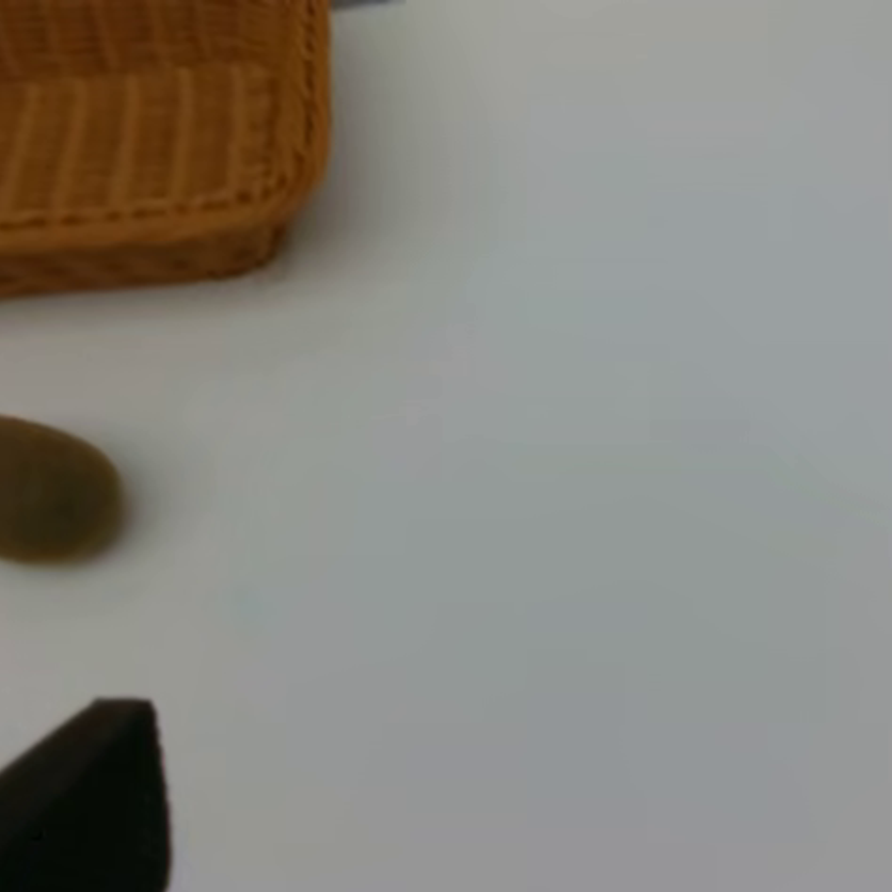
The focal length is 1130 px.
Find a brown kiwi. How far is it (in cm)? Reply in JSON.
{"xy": [19, 490], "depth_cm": 38.4}
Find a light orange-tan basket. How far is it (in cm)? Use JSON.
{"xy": [119, 142], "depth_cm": 52.9}
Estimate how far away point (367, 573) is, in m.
0.41
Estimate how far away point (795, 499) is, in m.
0.42
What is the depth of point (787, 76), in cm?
54.9
